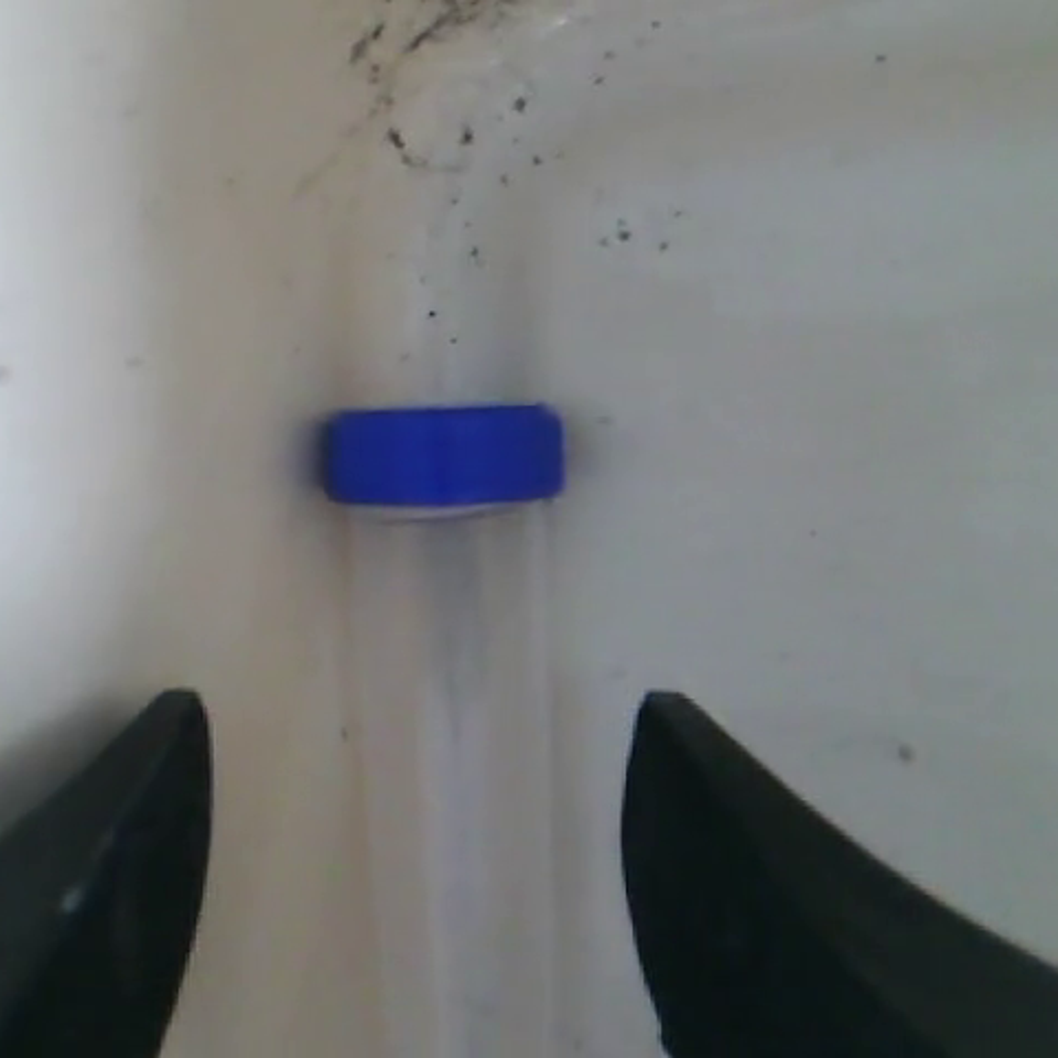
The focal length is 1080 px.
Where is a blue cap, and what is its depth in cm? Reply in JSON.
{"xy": [490, 452], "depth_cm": 13.3}
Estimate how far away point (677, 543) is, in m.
0.153
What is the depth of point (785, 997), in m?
0.076
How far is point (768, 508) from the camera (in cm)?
14.8
